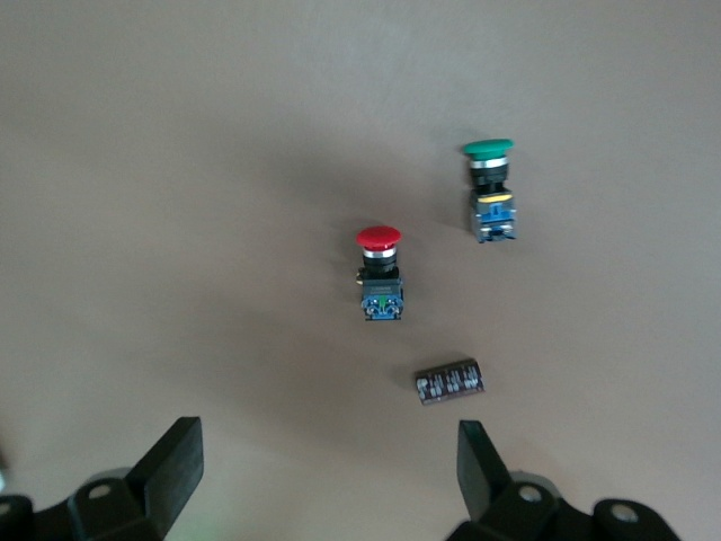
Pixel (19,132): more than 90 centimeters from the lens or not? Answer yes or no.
No.
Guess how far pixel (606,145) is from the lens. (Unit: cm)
Around 35.2 centimeters.
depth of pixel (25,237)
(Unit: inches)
Around 16.2 inches.
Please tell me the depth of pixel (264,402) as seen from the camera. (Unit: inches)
Around 18.1 inches.
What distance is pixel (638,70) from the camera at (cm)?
Around 33.2 centimeters.
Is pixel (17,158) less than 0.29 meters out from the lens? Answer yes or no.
No.
